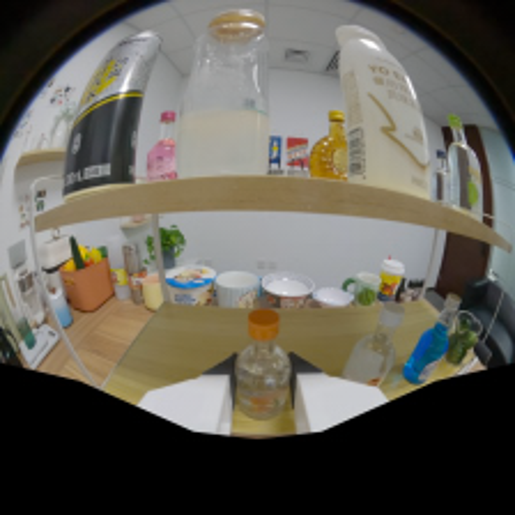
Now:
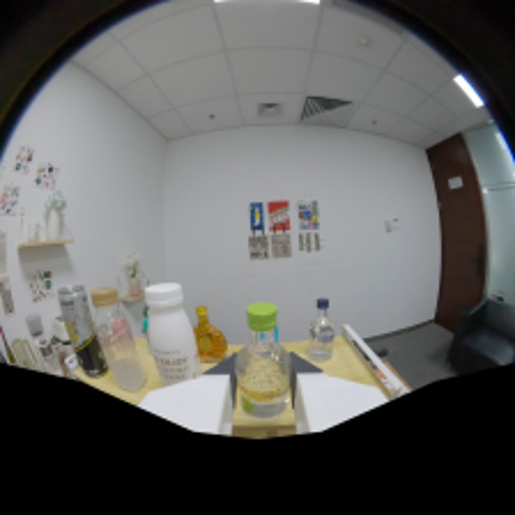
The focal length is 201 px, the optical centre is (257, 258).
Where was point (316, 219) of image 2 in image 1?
hidden
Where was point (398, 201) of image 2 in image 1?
hidden
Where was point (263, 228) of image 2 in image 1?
[279, 162]
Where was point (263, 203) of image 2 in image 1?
[282, 138]
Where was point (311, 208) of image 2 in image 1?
hidden
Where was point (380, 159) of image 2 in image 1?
hidden
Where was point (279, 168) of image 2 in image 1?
[301, 108]
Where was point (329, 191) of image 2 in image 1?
hidden
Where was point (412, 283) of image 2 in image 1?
[419, 246]
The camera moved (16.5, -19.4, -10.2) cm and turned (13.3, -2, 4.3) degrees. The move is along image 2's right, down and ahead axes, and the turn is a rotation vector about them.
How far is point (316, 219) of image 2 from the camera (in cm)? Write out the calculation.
In image 1: hidden, so can't triangulate
Depth by eye: about 194.3 cm
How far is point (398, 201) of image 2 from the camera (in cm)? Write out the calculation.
In image 1: hidden, so can't triangulate
Depth by eye: about 188.4 cm
